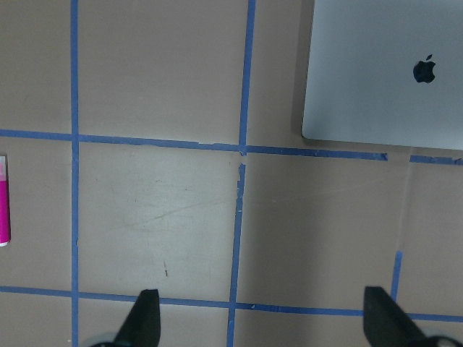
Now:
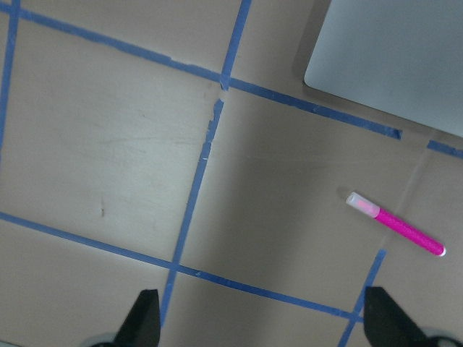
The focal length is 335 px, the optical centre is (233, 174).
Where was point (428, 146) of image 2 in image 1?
[410, 160]
